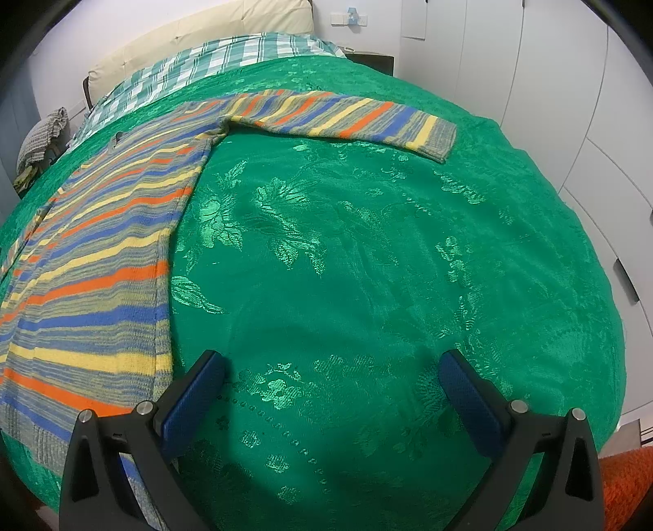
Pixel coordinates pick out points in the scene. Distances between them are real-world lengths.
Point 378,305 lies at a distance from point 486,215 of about 0.111 m.
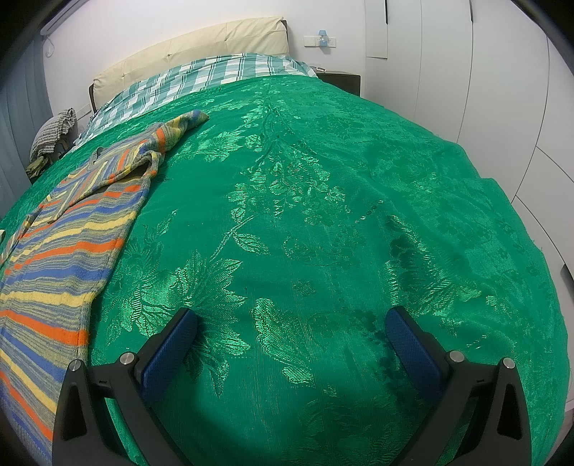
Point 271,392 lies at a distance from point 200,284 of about 0.074 m.
